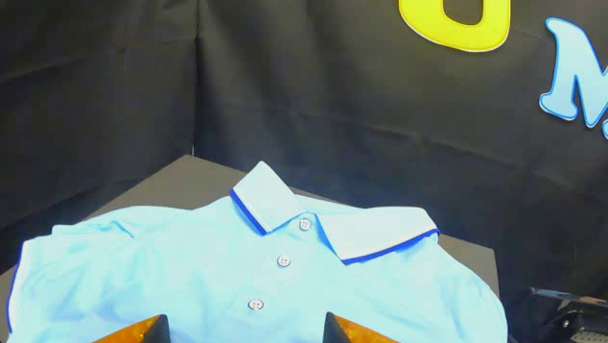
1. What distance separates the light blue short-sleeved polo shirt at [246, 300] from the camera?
18.0 cm
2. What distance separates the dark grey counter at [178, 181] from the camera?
34.4 cm
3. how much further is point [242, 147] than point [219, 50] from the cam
14.7 cm
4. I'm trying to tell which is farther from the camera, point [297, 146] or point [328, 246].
Point [297, 146]
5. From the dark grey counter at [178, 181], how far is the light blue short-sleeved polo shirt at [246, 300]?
21.3 cm
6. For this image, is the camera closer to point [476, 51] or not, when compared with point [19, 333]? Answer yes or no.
No
